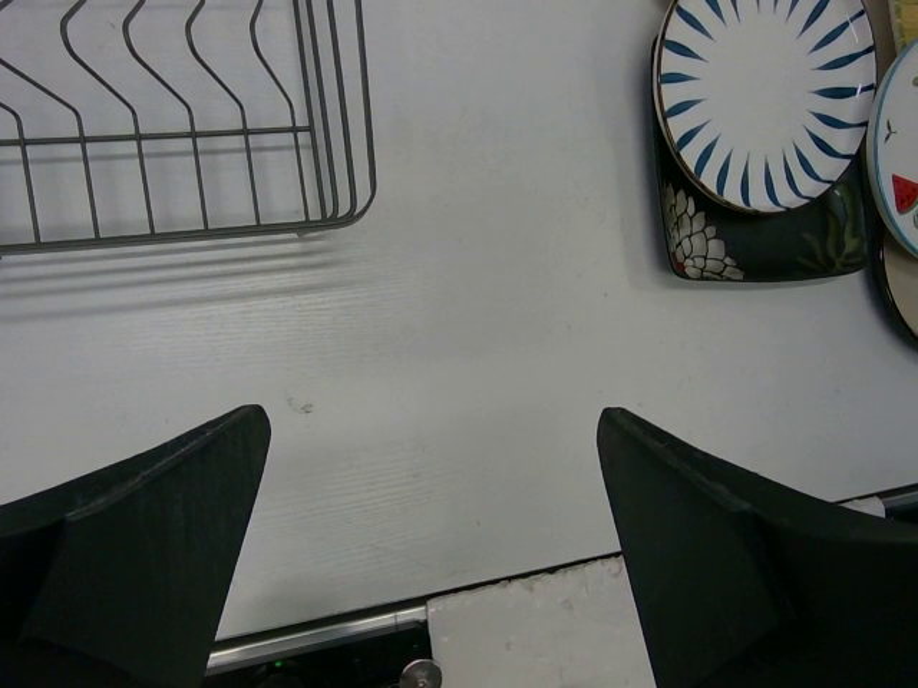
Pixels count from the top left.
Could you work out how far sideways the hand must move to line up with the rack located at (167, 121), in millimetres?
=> left: 176 mm
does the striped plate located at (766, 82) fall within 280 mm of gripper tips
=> nope
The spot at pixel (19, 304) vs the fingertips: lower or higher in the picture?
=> higher
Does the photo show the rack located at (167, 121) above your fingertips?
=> yep
